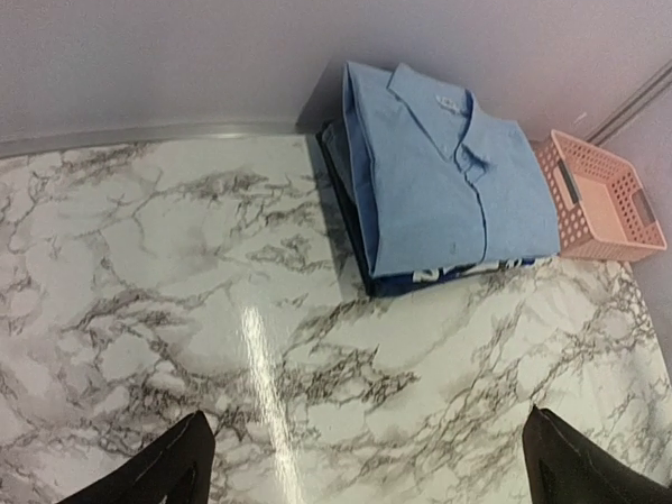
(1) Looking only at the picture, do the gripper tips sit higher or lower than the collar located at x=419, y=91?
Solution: lower
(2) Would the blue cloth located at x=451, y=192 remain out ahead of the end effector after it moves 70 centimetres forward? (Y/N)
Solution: N
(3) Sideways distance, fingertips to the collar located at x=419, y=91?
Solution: 5.8 centimetres right
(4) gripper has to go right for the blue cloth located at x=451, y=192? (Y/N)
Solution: Y
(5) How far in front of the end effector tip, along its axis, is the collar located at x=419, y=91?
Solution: 36.6 centimetres
